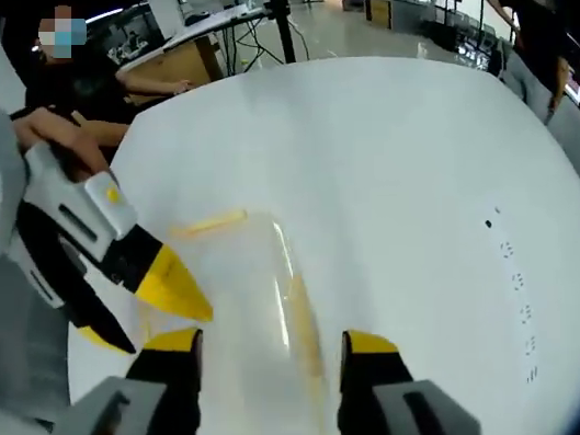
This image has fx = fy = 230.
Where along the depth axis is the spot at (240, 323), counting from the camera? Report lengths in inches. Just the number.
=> 7.5
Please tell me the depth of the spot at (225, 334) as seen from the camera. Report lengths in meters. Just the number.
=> 0.187
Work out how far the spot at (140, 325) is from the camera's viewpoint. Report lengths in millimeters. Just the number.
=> 193
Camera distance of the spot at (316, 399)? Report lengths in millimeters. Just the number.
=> 148
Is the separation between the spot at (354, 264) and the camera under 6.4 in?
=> no
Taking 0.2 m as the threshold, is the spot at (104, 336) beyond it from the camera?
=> no
